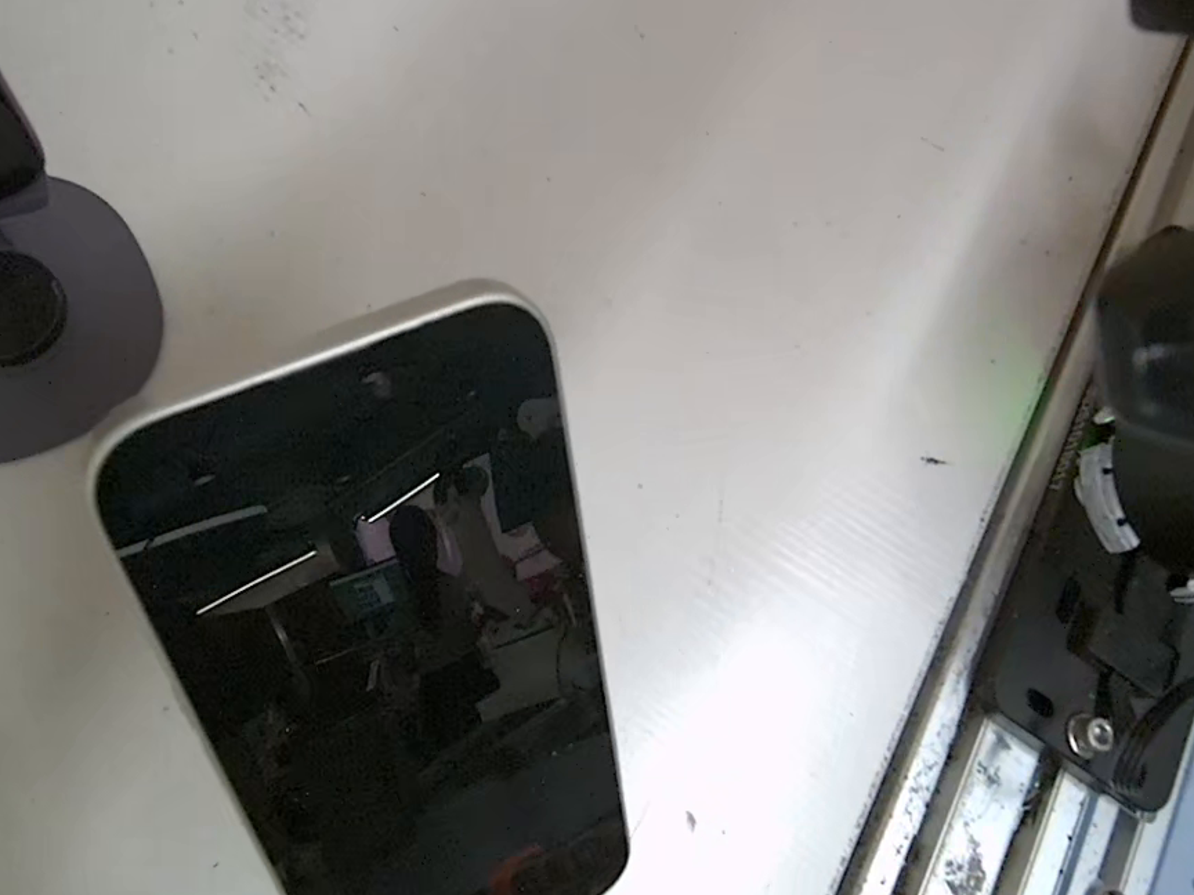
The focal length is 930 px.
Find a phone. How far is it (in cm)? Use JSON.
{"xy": [371, 663], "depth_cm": 15.8}
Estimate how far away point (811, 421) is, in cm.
31.8
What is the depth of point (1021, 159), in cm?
36.2
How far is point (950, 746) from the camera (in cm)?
30.1
